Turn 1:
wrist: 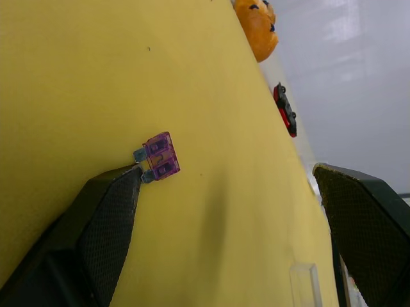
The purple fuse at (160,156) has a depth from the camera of 102 millimetres.
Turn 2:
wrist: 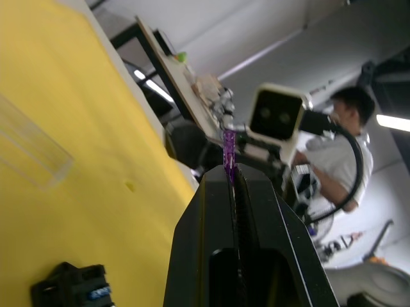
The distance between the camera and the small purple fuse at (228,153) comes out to 99 millimetres.
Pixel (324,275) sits 56 millimetres from the camera.
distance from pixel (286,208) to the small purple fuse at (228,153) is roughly 35 millimetres
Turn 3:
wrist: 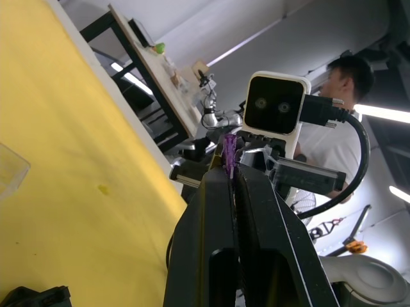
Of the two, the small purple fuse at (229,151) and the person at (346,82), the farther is the person.
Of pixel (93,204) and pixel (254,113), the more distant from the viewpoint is pixel (93,204).
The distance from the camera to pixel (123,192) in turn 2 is 340 millimetres.
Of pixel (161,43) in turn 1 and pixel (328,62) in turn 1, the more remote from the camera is pixel (328,62) in turn 1.
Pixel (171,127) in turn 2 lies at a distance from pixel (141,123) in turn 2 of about 397 millimetres.
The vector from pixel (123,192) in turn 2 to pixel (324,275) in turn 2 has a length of 315 millimetres.
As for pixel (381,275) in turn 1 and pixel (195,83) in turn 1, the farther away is pixel (195,83) in turn 1.
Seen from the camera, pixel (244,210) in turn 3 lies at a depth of 71 millimetres.
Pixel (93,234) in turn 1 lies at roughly 60 millimetres from the camera.
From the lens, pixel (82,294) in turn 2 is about 168 millimetres away.
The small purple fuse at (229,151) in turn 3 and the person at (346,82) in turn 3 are 1122 millimetres apart.
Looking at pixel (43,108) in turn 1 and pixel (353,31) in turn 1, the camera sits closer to pixel (43,108) in turn 1.
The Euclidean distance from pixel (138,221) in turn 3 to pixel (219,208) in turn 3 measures 331 millimetres.
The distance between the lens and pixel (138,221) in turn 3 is 370 millimetres.
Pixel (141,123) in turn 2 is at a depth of 570 millimetres.
